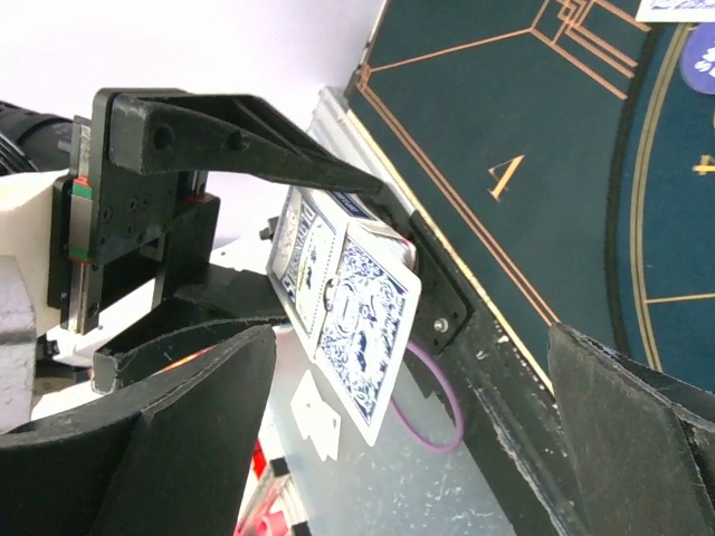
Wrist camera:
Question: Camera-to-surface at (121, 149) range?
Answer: Approximately 16.2 cm

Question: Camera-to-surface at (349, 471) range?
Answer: Approximately 62.9 cm

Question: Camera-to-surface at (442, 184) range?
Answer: Approximately 46.8 cm

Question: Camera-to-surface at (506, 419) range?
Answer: Approximately 40.3 cm

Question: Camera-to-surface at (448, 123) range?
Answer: Approximately 45.9 cm

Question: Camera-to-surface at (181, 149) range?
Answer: Approximately 17.4 cm

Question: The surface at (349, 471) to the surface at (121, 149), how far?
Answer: Approximately 55.9 cm

